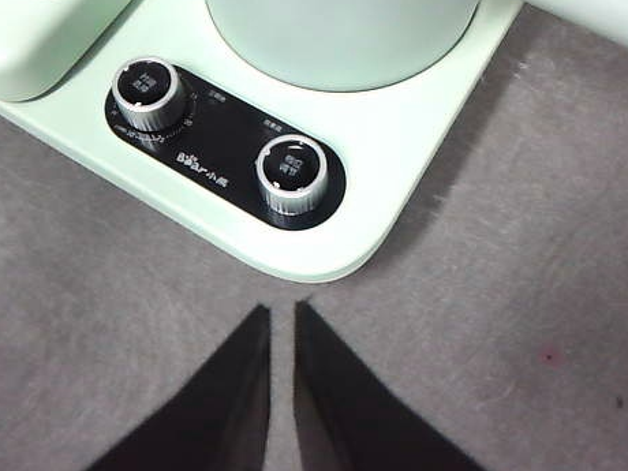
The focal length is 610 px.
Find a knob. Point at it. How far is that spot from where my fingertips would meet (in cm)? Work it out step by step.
Where the fingertips would meet: pixel (284, 324), depth ≈ 12.3 cm
Knob: pixel (291, 164), depth ≈ 28.2 cm
Ahead = object depth - fingertip depth = 28.2 - 12.3 = 15.9 cm
Right of the fingertips ≈ 0.4 cm
Down from the fingertips ≈ -3.5 cm
Straight-line distance = √(ahead² + right² + down²) = √(15.9² + 0.4² + (-3.5)²) = 16.3 cm
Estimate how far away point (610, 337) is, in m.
0.315
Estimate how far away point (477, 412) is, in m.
0.304
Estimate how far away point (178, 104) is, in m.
0.305
